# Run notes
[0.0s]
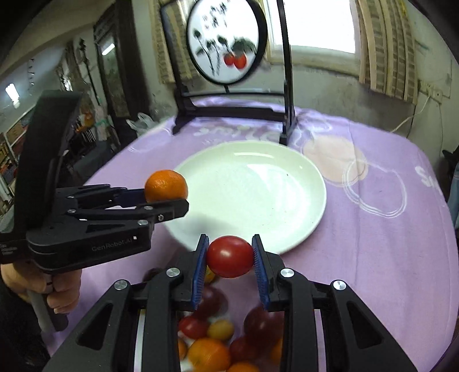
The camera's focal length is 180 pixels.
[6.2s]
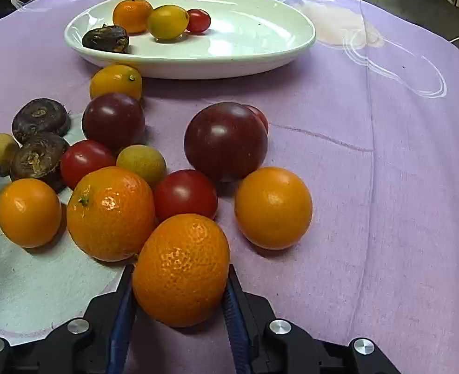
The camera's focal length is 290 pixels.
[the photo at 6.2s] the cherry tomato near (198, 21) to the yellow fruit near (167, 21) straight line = 1.5in
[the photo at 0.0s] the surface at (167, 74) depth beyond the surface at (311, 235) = 26.1in
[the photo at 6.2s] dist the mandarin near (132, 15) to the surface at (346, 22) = 11.6in
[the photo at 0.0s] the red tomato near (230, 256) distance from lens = 4.0in
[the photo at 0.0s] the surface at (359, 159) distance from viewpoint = 11.6in
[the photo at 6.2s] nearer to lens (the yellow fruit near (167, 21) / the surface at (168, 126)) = the surface at (168, 126)
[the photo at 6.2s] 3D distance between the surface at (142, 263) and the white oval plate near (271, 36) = 11.2in
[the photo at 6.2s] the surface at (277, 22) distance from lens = 12.0in
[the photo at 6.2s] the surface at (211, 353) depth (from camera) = 4.2in
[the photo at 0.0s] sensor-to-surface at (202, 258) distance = 3.7in
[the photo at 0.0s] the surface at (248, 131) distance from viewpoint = 17.4in
